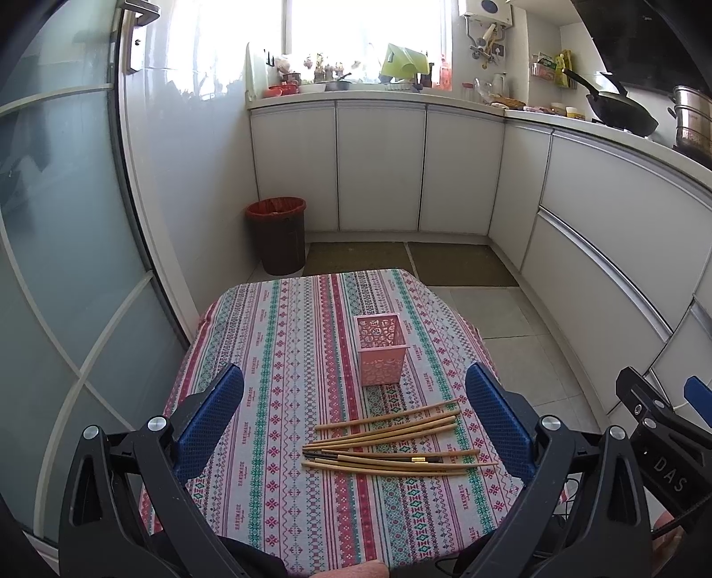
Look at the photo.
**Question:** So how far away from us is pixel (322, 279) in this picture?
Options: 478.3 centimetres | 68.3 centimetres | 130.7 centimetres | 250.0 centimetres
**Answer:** 68.3 centimetres

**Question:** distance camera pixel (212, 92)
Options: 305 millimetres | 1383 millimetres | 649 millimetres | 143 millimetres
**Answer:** 649 millimetres

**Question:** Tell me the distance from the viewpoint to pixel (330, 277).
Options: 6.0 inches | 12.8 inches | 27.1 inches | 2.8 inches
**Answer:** 27.1 inches

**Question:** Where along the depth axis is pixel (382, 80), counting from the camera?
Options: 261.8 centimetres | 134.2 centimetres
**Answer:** 134.2 centimetres

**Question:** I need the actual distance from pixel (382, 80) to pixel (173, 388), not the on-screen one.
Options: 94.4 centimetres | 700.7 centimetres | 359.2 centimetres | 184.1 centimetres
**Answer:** 184.1 centimetres

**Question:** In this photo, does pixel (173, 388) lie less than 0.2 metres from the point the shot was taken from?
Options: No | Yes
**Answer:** No

